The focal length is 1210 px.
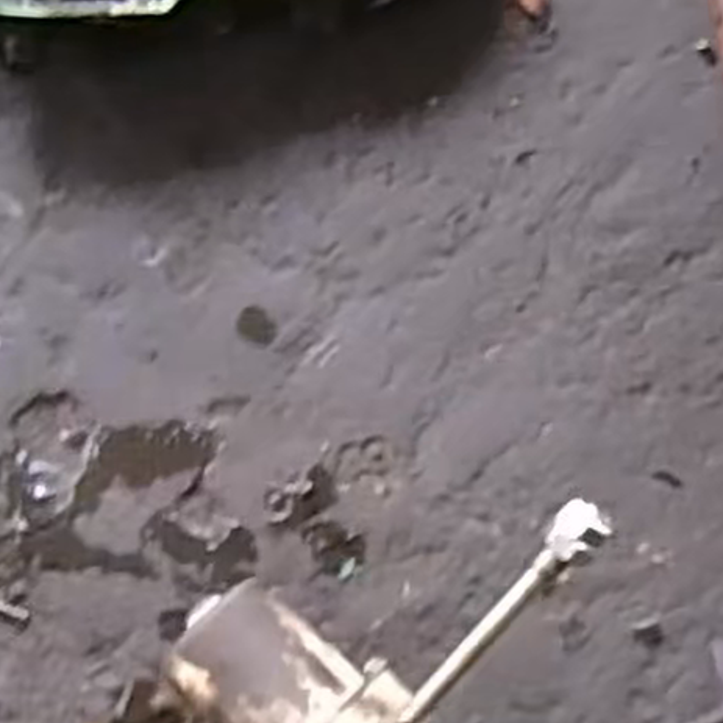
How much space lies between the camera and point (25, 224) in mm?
547

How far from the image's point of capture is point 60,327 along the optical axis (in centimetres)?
53.7

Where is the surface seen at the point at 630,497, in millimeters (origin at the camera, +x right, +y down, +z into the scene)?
(110, 55, 490)

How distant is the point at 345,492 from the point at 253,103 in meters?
0.17

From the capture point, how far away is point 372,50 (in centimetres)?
52.2

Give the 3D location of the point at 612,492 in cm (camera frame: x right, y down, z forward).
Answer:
(10.3, 5.4, 49.1)

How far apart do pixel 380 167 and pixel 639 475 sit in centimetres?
17.1

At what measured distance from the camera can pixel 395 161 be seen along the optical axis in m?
0.52

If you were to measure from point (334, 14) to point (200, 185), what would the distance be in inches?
3.68

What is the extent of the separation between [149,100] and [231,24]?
49mm

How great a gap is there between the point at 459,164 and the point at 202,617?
213 mm

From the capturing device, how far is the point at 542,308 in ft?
1.66

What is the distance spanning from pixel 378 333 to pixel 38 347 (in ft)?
0.48

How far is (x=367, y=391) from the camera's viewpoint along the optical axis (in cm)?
51.0

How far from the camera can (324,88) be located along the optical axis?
1.728 ft

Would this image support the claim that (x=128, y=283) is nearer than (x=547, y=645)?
No

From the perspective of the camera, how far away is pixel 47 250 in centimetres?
54.3

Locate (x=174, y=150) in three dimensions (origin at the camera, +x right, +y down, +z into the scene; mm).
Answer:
(-80, -92, 535)

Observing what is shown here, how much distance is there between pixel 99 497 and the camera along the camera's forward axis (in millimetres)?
523
